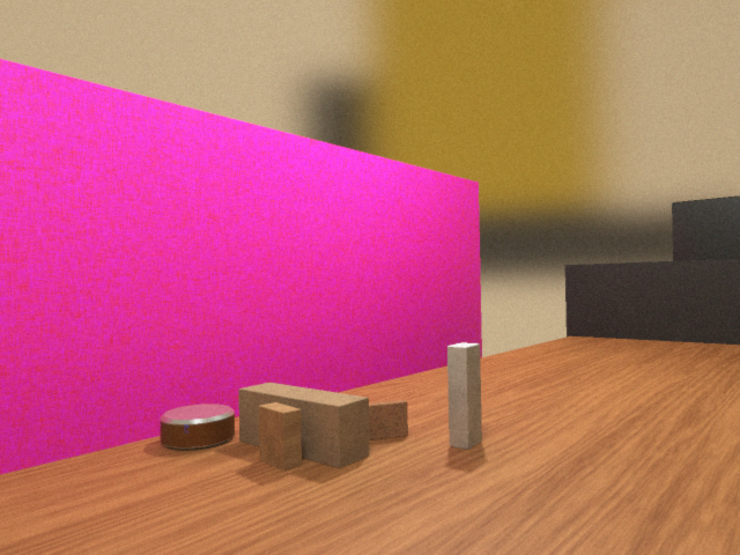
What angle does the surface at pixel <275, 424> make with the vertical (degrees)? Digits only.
0
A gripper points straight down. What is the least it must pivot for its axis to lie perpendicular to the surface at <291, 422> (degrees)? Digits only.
90
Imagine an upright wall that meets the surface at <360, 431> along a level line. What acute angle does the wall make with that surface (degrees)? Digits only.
0
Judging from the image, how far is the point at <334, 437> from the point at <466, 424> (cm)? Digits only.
15.0
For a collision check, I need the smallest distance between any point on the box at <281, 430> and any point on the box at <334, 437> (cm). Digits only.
0.9
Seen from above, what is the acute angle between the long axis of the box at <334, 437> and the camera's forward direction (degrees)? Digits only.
52
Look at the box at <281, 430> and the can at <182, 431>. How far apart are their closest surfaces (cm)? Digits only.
7.5
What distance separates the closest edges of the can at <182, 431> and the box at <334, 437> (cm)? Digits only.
1.0
